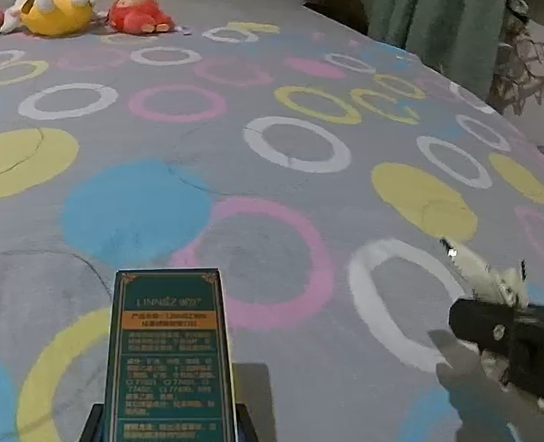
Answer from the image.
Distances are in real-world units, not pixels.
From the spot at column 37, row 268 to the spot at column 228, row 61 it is 0.465m.
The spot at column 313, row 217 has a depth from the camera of 0.297m.
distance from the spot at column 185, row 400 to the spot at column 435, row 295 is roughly 0.216m
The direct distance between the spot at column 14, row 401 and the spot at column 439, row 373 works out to 0.224m.
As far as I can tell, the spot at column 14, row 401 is 0.137m from the camera.
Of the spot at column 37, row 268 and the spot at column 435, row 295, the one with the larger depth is the spot at column 435, row 295.
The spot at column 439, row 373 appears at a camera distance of 0.214m.
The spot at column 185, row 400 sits 0.099m from the camera.
